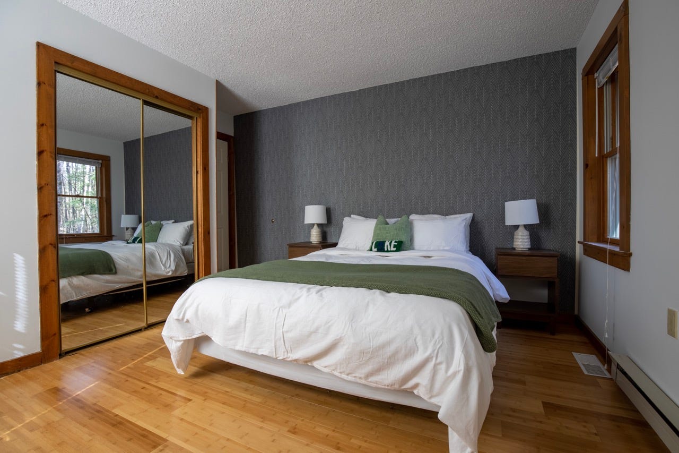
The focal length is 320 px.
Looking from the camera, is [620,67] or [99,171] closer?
[620,67]

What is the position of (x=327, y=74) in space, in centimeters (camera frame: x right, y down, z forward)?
(-13, -160, 343)

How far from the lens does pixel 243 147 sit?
15.1ft

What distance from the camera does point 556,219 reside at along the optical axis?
299 centimetres

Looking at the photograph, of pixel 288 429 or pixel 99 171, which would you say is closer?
pixel 288 429

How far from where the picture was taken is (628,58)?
1.83 meters

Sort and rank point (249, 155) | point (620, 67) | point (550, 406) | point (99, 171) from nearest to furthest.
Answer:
point (550, 406) < point (620, 67) < point (99, 171) < point (249, 155)

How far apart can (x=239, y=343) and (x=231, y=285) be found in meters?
0.31

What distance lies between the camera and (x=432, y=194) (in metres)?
3.45

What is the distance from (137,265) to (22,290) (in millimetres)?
814

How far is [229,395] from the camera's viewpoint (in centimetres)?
176

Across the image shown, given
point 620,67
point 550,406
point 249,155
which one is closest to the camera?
point 550,406

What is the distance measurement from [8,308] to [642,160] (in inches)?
147

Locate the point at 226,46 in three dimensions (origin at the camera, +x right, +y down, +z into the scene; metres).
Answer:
(-1.00, -1.59, 2.87)

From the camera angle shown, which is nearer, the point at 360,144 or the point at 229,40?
the point at 229,40

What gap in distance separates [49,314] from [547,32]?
14.1ft

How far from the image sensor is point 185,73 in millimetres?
3217

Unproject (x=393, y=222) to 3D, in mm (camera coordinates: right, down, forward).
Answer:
(558, -44, 3367)

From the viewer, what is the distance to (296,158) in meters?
4.22

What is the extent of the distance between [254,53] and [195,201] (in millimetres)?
1540

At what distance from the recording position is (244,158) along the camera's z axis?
181 inches

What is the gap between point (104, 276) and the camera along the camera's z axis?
2.62m

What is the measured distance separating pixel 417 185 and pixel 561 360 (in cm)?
201
